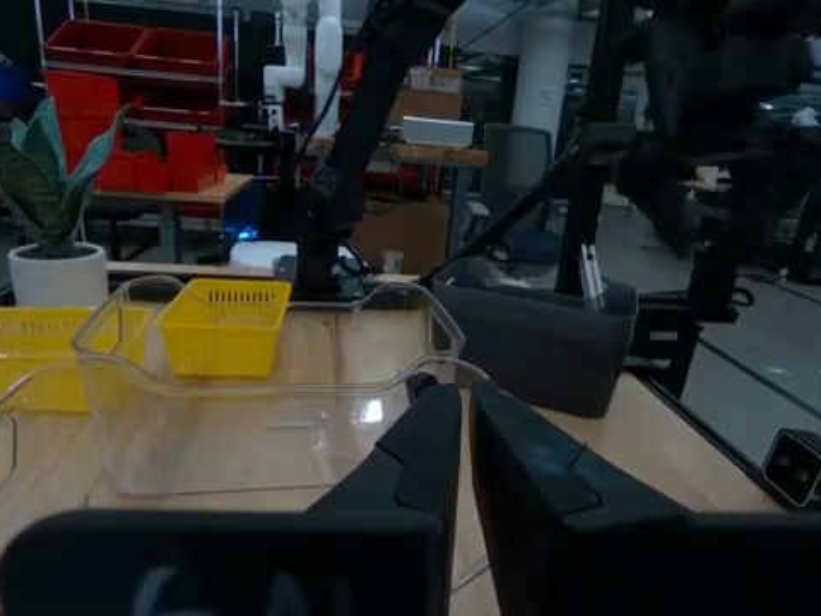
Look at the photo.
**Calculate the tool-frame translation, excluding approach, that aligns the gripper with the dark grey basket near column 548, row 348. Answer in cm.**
11 cm to the right, then 16 cm down

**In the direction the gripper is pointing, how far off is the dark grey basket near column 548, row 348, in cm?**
39 cm

